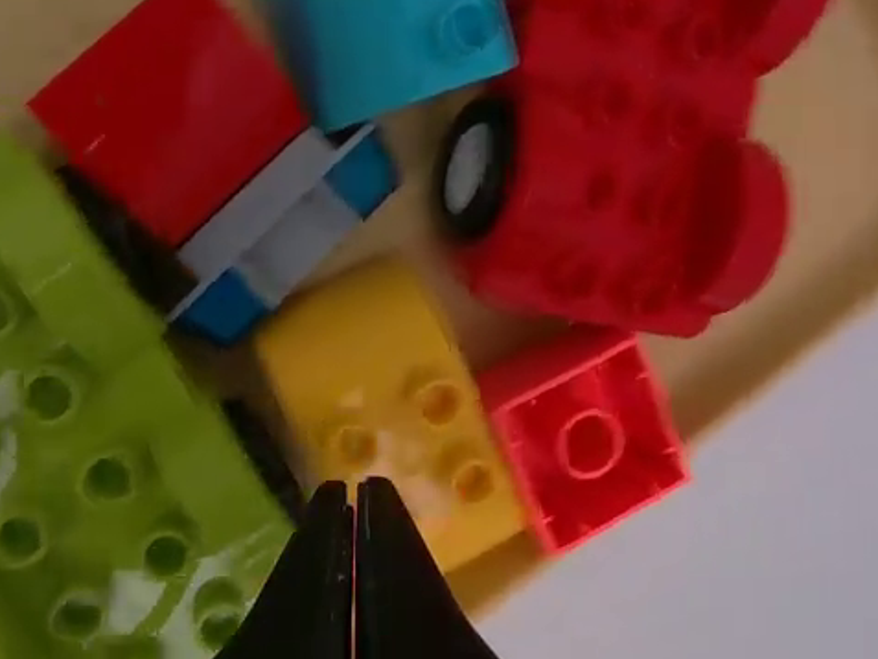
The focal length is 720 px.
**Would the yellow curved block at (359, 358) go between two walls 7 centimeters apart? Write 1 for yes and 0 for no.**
1

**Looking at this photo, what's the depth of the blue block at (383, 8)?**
~11.4 centimeters

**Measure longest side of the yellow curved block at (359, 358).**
~5.8 centimeters

